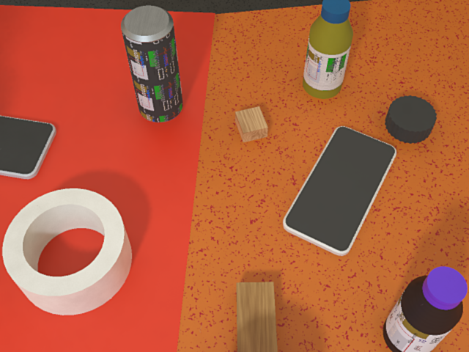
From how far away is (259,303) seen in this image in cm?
52.7

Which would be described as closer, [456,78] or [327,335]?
[327,335]

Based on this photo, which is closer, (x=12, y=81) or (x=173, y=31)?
(x=173, y=31)

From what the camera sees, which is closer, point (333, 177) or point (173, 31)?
point (173, 31)

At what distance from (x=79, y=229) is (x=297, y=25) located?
0.396 m

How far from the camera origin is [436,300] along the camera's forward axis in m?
0.429

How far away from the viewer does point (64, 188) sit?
622 millimetres

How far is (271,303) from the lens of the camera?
0.527m

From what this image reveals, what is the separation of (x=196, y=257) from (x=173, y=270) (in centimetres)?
2.7

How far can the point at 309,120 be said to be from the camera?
26.53 inches

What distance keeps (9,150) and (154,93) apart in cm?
17.6

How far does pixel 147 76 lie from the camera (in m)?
0.603

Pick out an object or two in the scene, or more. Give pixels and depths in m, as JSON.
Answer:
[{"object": "phone", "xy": [340, 191], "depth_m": 0.610}]

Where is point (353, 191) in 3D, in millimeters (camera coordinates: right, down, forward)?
(127, 17, 609)

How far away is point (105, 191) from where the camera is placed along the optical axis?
61.9 centimetres

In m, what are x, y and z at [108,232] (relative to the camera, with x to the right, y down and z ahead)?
(-0.118, 0.054, 0.537)

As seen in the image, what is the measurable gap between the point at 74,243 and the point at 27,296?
0.072 meters

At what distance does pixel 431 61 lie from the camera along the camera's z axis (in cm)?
72.6
